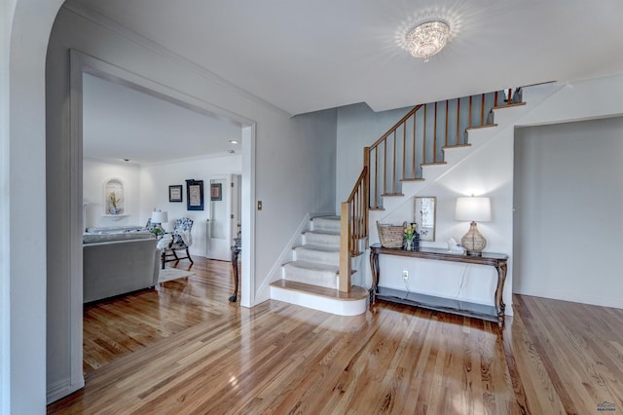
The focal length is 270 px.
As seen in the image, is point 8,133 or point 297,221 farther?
point 297,221

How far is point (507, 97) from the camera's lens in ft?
10.2

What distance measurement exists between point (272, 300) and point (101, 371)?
70.7 inches

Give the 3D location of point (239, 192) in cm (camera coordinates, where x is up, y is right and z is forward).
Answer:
(36, -168, 634)

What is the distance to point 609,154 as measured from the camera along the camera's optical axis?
10.4ft

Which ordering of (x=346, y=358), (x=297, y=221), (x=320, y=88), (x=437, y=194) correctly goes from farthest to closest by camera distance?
(x=297, y=221)
(x=437, y=194)
(x=320, y=88)
(x=346, y=358)

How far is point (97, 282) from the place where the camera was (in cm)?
331

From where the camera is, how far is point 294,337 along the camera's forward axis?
2.49 metres

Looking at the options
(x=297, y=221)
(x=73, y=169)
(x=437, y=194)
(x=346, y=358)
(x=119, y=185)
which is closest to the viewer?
(x=73, y=169)

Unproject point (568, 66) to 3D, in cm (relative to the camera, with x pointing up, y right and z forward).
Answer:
(125, 228, 238)

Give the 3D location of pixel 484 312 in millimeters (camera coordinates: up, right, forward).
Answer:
(-1135, 1874, 2922)

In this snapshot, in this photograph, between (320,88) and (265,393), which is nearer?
(265,393)

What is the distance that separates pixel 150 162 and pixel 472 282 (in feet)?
25.7

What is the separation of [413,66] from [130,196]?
804 centimetres

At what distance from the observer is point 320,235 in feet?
13.1

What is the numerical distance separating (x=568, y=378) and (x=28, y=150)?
11.6 feet

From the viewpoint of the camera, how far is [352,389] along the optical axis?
1783mm

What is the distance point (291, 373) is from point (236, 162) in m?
4.89

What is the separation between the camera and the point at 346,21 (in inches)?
71.3

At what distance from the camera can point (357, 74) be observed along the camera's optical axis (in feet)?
8.36

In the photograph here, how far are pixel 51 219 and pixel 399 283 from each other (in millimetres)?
3561

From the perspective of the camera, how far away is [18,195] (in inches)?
48.8
